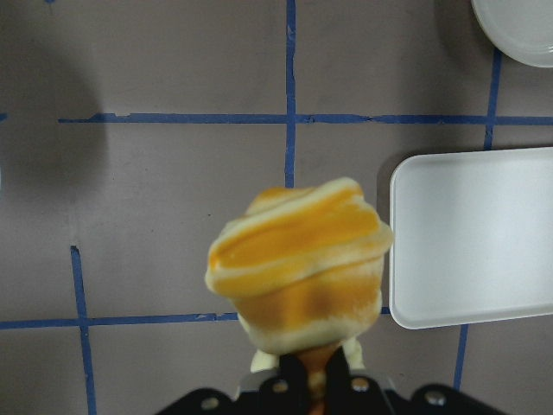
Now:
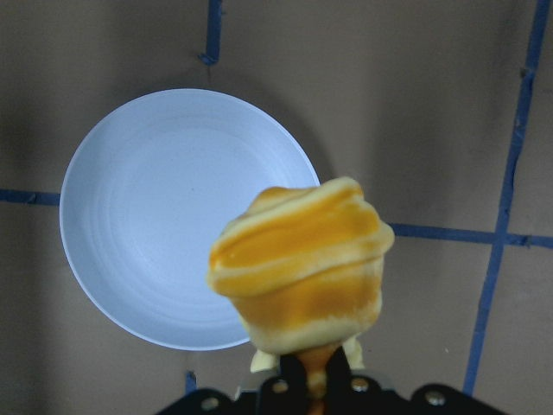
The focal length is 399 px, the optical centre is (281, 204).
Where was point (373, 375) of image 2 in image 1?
on the gripper
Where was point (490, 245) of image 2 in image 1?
[284, 124]
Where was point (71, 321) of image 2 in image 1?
out of view
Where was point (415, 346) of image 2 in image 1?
[242, 208]
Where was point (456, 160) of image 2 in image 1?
[247, 61]
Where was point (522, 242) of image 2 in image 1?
[307, 120]
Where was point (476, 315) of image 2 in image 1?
[284, 179]
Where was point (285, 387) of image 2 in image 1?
on the gripper
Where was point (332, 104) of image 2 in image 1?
[147, 25]
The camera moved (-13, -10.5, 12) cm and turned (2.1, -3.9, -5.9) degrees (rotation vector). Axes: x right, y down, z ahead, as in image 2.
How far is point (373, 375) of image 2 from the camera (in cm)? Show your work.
Match in image 1: it moves with the camera, so can't triangulate
Estimated depth ≈ 11.9 cm
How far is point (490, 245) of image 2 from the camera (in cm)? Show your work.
Match in image 1: (284, 124)
Lens distortion: small
With the camera's turn undone = (284, 124) rotated by (-2.1, 3.9, 5.9) degrees = (319, 141)
Shift in x = 319 - 490 = -171 px
Pixels from centre = 319 - 281 = 38 px
Depth = (focal length * move right - pixels from centre * move ahead) / shift = (399 * (-13) - 38 * 12) / (-171) = (-5187 - 456) / (-171) = -5643 / (-171) = 33.0 cm
